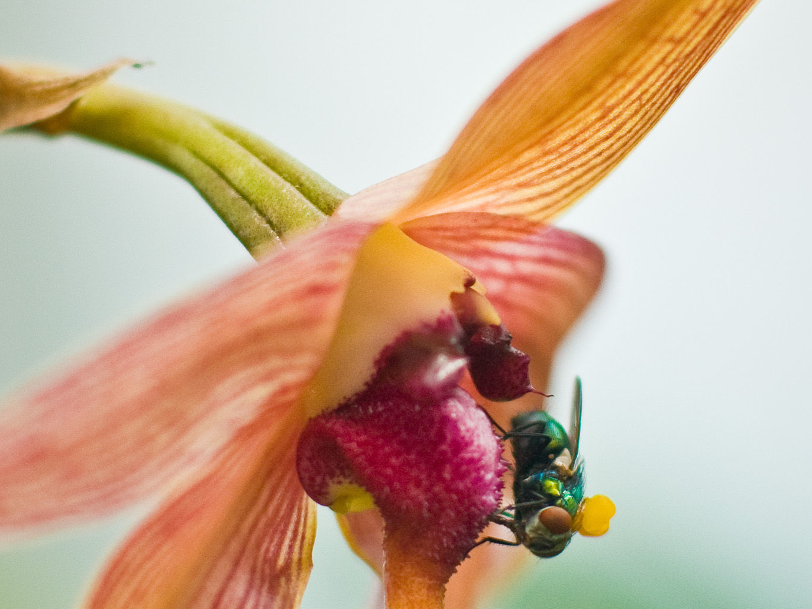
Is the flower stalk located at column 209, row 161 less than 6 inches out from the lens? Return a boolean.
True
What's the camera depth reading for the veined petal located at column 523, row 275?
Depth: 3.6 inches.
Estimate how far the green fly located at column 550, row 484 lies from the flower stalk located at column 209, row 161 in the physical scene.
Best guess: 0.9 inches.
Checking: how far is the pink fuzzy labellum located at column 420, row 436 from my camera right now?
3.2 inches or so.
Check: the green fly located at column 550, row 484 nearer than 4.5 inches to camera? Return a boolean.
True
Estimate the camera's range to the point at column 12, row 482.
2.6 inches from the camera.
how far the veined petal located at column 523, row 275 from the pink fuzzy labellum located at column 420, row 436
Straight line: 0.5 inches.
